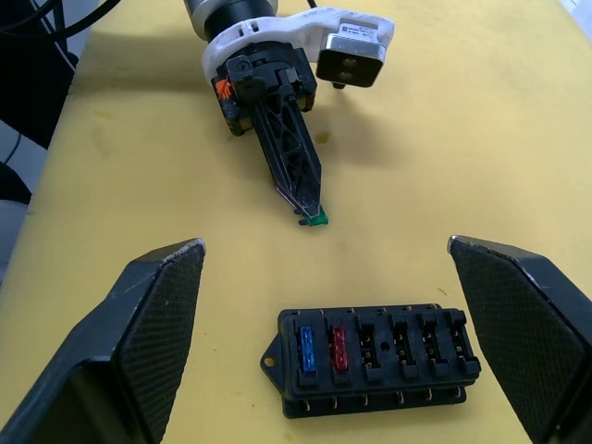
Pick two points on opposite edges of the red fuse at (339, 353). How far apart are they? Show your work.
Real size ~ 2.0 cm
Opposite edges: (338, 326), (341, 372)
Size in pixels = sqrt((341 - 338)**2 + (372 - 326)**2) = 46 px
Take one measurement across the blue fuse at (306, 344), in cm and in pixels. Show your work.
Real size ~ 2.1 cm
Opposite edges: (305, 326), (309, 373)
Size in pixels = sqrt((309 - 305)**2 + (373 - 326)**2) = 47 px
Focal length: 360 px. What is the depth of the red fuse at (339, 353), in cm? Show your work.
Depth = focal length * real size / size in pixels = 360 * 2.0 / 46 = 15.7 cm
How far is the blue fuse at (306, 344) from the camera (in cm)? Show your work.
Depth = focal length * real size / size in pixels = 360 * 2.1 / 47 = 16.1 cm
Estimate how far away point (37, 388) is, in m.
0.054
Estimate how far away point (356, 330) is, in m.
0.179
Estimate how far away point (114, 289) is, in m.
0.069
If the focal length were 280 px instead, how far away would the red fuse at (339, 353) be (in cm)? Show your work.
Depth = focal length * real size / size in pixels = 280 * 2.0 / 46 = 12.2 cm
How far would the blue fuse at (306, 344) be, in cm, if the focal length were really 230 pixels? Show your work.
Depth = focal length * real size / size in pixels = 230 * 2.1 / 47 = 10.3 cm
